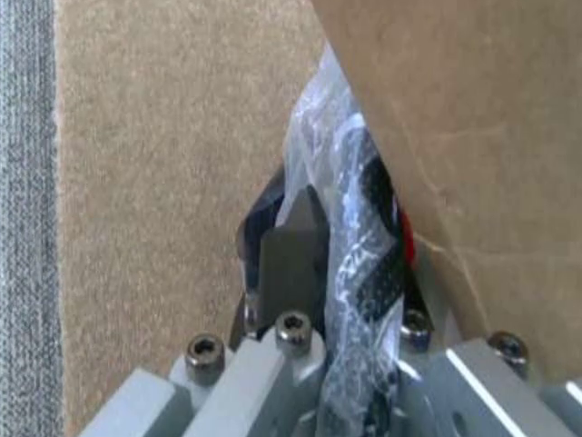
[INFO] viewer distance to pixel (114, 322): 370 mm.
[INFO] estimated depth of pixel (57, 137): 387 mm.
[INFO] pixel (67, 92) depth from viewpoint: 397 mm.
